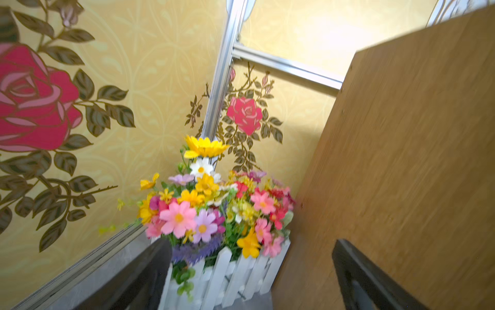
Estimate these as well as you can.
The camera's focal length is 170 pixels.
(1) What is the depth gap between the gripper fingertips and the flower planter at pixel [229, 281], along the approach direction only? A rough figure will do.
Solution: approx. 91 millimetres
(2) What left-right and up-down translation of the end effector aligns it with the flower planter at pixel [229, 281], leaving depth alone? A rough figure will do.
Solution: left 30 millimetres and down 203 millimetres
